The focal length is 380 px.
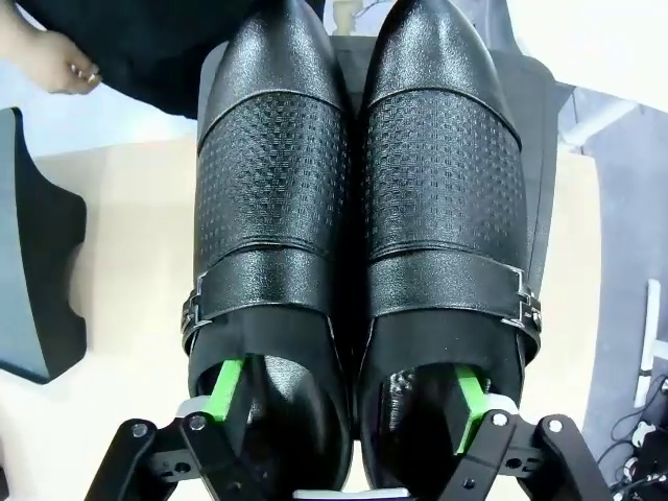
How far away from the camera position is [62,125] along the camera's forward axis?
1.264 metres

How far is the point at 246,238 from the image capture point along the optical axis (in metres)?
0.124

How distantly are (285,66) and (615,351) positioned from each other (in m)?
1.460

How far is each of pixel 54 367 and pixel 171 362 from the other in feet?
0.393

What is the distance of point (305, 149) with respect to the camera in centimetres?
14.3

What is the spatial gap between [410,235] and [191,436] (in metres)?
0.089

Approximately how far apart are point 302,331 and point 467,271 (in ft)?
0.175

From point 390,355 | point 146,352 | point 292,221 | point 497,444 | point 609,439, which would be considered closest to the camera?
point 497,444

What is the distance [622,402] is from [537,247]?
1.418 meters

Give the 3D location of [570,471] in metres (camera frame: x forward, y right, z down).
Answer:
(0.070, 0.058, 0.053)

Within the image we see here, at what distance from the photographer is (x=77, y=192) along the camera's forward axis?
0.333 meters

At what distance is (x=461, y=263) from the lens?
11.2cm

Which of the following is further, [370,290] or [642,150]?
[642,150]

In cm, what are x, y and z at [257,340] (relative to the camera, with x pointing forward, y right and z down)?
(10.9, -2.3, 2.5)

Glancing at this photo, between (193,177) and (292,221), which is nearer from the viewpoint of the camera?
(292,221)

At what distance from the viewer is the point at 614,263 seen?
1.085 metres

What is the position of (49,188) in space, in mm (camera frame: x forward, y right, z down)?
(272, -260, -64)

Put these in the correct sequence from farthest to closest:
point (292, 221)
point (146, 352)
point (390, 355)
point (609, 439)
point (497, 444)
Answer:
point (609, 439) > point (146, 352) > point (292, 221) > point (390, 355) > point (497, 444)

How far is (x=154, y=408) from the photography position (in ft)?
1.033

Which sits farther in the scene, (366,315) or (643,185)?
(643,185)

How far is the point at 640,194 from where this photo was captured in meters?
1.078

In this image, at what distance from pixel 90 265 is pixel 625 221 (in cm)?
151.5

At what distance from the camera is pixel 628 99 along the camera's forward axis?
297 millimetres
